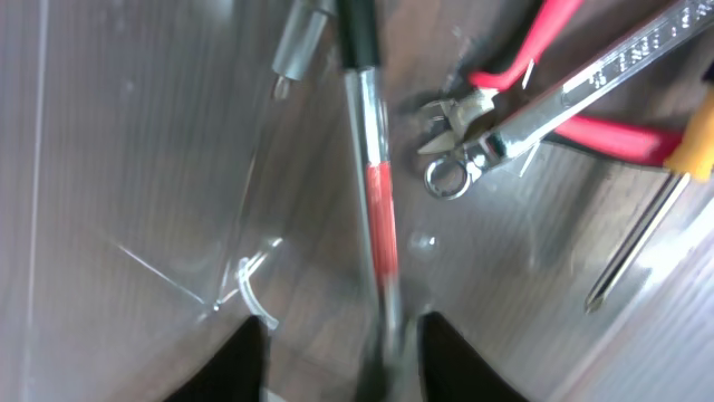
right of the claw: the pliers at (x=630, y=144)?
Yes
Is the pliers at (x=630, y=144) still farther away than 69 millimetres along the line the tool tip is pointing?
No
